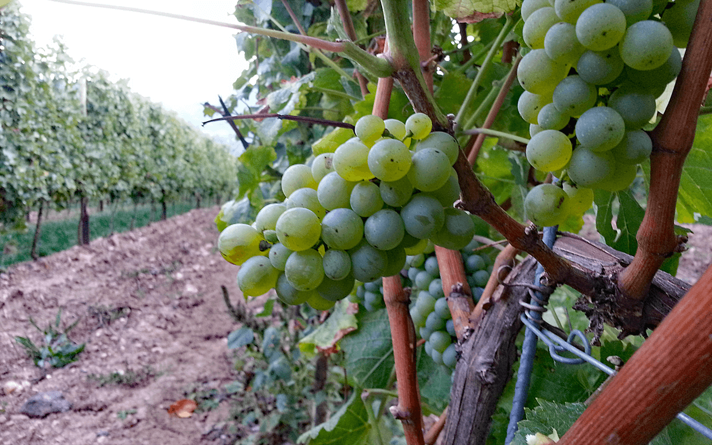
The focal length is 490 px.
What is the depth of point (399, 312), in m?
0.24
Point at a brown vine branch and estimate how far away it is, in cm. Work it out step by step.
Position in the image: (285, 118)
Edge pixels: (203, 122), (352, 124)
Size in pixels = sqrt((352 - 203)**2 + (124 - 122)**2) = 149 px
True size ~ 4.4 cm
Depth = focal length * true size / size in pixels = 490 * 4.4 / 149 = 14.5 cm
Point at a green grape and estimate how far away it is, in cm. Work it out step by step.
Position in the image: (646, 45)
Edge pixels: (623, 59), (669, 31)
Size in pixels = sqrt((669 - 623)**2 + (59 - 31)**2) = 54 px
True size ~ 1.4 cm
Depth = focal length * true size / size in pixels = 490 * 1.4 / 54 = 12.7 cm
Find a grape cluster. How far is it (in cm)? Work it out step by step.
Position in the image: (352, 213)
Edge pixels: (239, 277), (457, 154)
Size in pixels = sqrt((457 - 239)**2 + (277 - 154)**2) = 250 px
True size ~ 7.8 cm
Depth = focal length * true size / size in pixels = 490 * 7.8 / 250 = 15.3 cm
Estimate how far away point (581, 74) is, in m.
0.14
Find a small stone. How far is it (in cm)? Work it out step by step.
Position in the image: (45, 404)
Edge pixels: (20, 409), (68, 401)
Size in pixels = sqrt((68 - 20)**2 + (409 - 401)**2) = 49 px
True size ~ 9.4 cm
Depth = focal length * true size / size in pixels = 490 * 9.4 / 49 = 94.0 cm
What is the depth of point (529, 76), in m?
0.15
